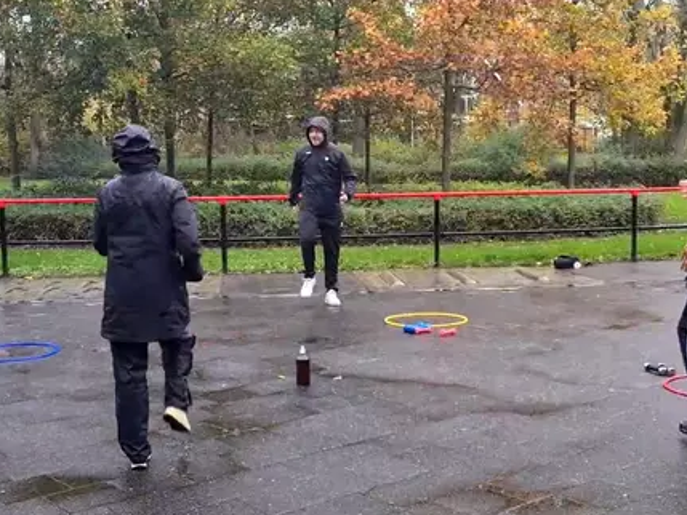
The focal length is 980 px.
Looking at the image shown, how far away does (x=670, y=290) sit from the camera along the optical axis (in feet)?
33.7

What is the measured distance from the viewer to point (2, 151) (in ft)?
91.4

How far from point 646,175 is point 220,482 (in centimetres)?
2142

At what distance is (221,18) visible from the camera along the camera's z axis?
674 inches

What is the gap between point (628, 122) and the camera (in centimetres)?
1929

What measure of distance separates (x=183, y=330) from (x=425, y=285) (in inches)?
232

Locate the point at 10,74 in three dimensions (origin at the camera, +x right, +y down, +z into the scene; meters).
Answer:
(-5.75, -3.17, 16.96)

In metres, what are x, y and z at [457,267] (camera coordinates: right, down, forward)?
(1.40, 0.13, 12.03)

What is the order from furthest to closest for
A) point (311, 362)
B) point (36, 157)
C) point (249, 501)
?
point (36, 157) → point (311, 362) → point (249, 501)

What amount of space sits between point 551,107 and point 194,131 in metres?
6.98

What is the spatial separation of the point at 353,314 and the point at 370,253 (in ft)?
13.3

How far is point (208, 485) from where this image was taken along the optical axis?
15.9 ft

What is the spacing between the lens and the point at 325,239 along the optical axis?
9727 millimetres

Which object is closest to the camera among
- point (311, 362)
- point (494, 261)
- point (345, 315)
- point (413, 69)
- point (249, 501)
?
point (249, 501)

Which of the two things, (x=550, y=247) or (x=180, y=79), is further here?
(x=180, y=79)

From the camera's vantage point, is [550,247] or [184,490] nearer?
[184,490]

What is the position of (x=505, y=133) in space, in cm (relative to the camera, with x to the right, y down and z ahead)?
(402, -309, 2418)

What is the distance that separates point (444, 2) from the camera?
1425 cm

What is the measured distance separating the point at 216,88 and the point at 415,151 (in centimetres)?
845

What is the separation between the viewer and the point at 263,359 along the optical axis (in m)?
7.50

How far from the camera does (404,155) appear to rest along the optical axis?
24.6m

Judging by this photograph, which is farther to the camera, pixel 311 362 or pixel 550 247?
pixel 550 247

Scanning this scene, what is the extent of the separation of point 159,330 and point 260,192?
43.4 ft
